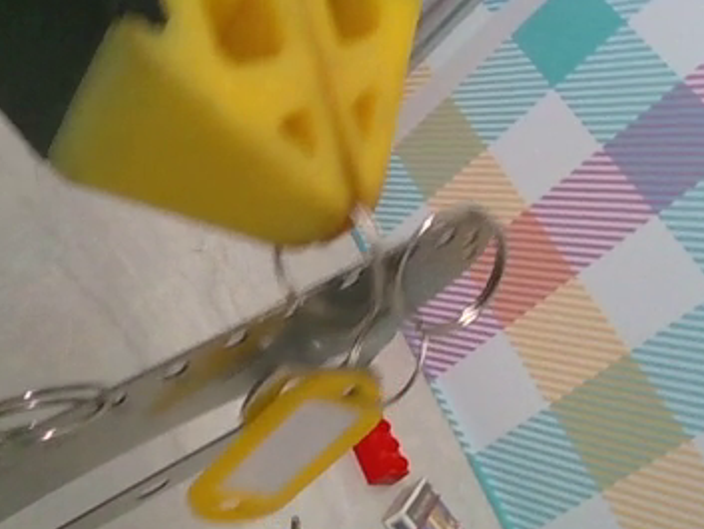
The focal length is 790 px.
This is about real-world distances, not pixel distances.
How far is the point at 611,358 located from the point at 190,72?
0.679 metres

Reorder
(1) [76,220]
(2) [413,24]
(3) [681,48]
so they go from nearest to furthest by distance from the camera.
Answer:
(2) [413,24] → (1) [76,220] → (3) [681,48]

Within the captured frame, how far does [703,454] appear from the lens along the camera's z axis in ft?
2.119

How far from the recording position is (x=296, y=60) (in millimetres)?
96

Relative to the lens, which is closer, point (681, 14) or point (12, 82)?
point (12, 82)

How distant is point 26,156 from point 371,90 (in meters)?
0.497

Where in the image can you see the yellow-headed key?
[280, 444]

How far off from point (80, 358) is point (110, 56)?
401 mm

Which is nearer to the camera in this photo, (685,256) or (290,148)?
(290,148)

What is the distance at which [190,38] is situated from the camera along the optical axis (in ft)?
0.280

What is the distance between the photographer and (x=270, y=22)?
0.313 ft

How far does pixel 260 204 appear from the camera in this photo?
102mm

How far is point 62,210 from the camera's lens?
0.532m

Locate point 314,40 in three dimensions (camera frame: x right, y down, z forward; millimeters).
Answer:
(-5, -28, 98)

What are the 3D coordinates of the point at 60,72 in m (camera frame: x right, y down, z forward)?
(-0.036, -0.024, 0.094)

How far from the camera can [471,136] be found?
85.8 cm

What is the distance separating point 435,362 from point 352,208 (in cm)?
72.6

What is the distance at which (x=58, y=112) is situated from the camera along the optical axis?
0.099 m
